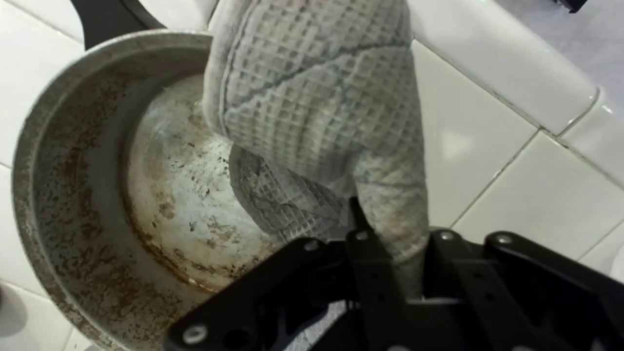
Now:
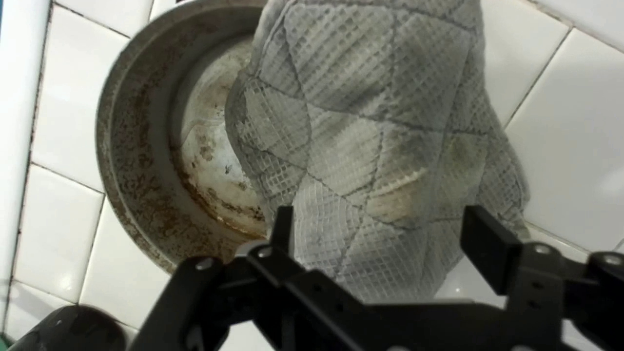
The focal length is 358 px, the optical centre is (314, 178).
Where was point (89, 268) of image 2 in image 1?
out of view
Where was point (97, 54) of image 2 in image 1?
out of view
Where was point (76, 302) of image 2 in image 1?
out of view
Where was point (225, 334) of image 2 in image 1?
on the gripper
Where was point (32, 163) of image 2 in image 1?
out of view
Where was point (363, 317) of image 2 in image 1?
on the gripper
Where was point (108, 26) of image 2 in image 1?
out of view
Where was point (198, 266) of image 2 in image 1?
on the gripper
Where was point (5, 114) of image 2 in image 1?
out of view
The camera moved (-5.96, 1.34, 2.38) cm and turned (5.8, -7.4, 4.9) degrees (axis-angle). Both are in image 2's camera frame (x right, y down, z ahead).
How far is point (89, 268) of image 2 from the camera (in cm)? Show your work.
Match in image 1: out of view, so can't triangulate
Depth ≈ 28.1 cm
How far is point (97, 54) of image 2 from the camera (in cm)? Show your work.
Match in image 1: out of view, so can't triangulate
Depth ≈ 22.3 cm
